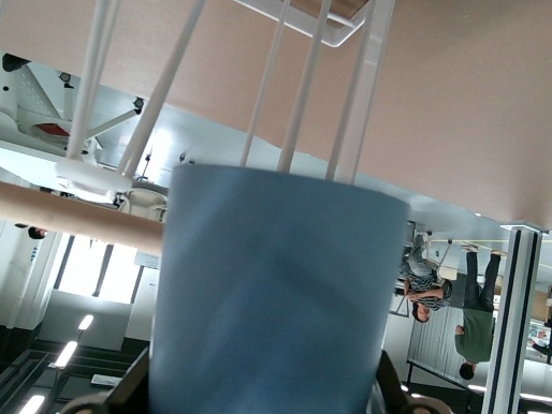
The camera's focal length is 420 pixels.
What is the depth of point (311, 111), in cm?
43.1
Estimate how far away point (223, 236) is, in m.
0.124
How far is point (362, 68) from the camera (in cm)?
17.8
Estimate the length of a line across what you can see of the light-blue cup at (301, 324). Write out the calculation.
True size ≈ 7.6 cm
Opposite edges: (156, 307), (382, 334)
Size in pixels = √((382 - 156)² + (334 - 307)²) = 228 px
